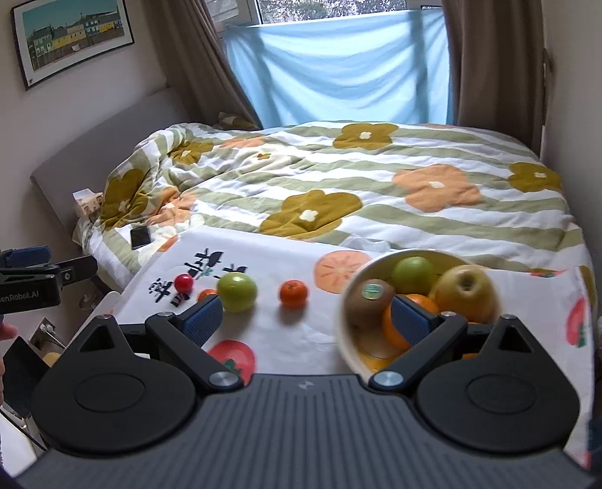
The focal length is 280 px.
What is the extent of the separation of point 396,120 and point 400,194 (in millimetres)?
869

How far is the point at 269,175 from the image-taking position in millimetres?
1060

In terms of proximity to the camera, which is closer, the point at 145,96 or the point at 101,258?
the point at 101,258

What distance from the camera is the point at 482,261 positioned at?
1.772ft

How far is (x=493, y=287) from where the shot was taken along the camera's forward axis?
26.7cm

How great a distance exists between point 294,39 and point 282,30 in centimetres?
9.1

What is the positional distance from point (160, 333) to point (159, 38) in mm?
2011

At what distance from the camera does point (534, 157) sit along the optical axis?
0.836 metres

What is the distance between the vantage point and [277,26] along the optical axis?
1.301 m

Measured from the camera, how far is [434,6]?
3.171ft

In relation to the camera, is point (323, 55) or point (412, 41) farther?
point (323, 55)

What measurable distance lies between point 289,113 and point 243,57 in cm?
48.2

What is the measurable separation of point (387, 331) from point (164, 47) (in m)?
1.981

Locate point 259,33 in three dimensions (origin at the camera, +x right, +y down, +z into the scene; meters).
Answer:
(-0.268, -1.174, 1.354)

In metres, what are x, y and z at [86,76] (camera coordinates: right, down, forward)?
(-1.167, -0.829, 0.985)

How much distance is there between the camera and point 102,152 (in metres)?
1.113

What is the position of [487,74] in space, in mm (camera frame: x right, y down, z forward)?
(858, -733, 951)

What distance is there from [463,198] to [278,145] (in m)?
0.827

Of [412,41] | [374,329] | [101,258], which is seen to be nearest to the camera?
[374,329]

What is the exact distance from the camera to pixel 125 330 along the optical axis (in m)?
0.077

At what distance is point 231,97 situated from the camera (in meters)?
1.614

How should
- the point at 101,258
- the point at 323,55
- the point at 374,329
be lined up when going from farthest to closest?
the point at 323,55 → the point at 101,258 → the point at 374,329

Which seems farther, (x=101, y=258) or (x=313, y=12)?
(x=313, y=12)
